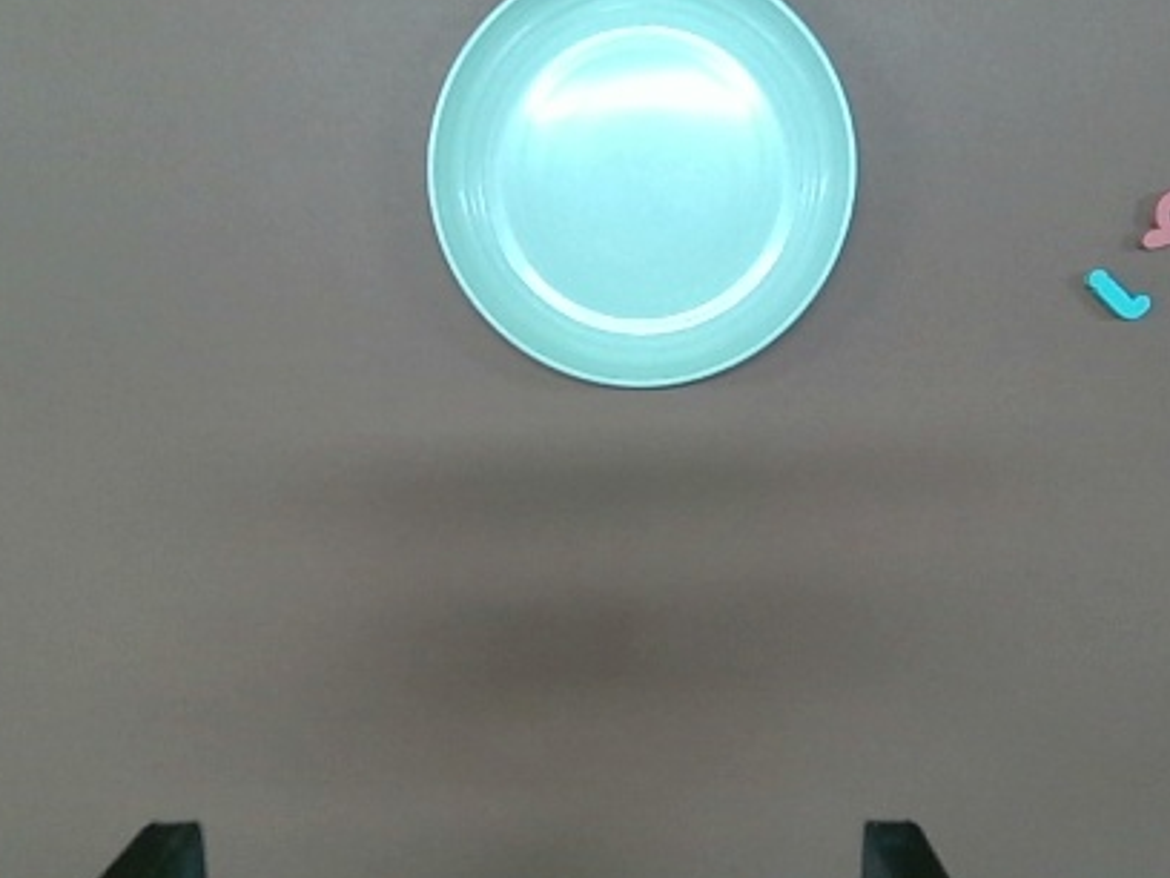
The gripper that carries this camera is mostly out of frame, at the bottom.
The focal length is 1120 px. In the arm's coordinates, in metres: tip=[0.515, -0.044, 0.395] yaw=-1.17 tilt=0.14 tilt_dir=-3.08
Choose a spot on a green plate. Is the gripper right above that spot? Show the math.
Green plate: pixel (640, 153)
Where the gripper would land: (624, 381)
Error right in the image ≈ 0.009 m
Error up in the image ≈ 0.106 m
Image right, in the arm's axes = (cos(yaw), sin(yaw)) = (cos(-1.17), sin(-1.17)) = (0.390, -0.921)
Image up, in the arm's axes = (-sin(yaw), cos(yaw)) = (0.921, 0.390)
Move = error right × image right + error up × image up = 0.009 × (0.390, -0.921) + 0.106 × (0.921, 0.390) = (0.101, 0.033) m
Target = tip + move = (0.515, -0.044) + (0.101, 0.033) = (0.616, -0.011) m
Distance to move = √(0.101² + 0.033²) = 0.106 m
Lined up (within 0.02 m)? 0.106 ≥ 0.02, so no
